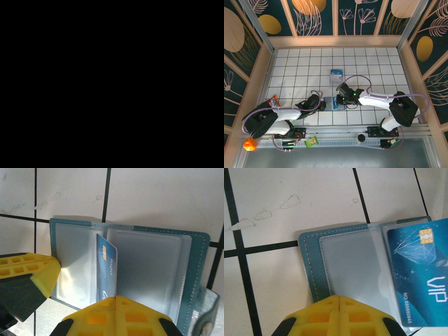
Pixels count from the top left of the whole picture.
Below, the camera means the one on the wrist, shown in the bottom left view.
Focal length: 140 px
### From where the camera sits, does the point at (86, 174) lie nearer than the blue credit card @ (107, 269)? (yes/no)
no

### Find the real distance, not the image one, between the card holder @ (150, 262) and the blue credit card @ (107, 269). Measure in inches. Digits only.
1.5

### Now find how far the point at (119, 329) is from the point at (86, 174). Measure in inches. Digits only.
5.6

